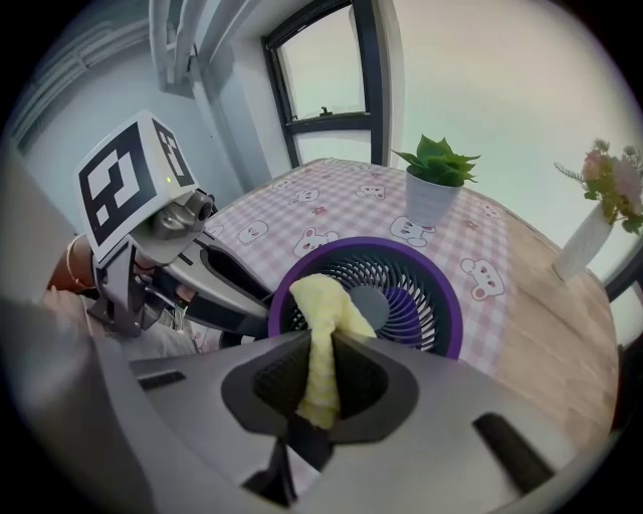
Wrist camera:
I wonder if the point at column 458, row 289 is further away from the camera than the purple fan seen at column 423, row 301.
yes

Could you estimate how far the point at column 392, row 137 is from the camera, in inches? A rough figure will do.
28in

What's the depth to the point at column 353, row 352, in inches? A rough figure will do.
3in

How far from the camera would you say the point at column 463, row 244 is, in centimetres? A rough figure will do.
23cm

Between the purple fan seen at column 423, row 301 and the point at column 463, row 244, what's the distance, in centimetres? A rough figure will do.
21cm

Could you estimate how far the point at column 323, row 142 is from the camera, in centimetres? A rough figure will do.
104cm

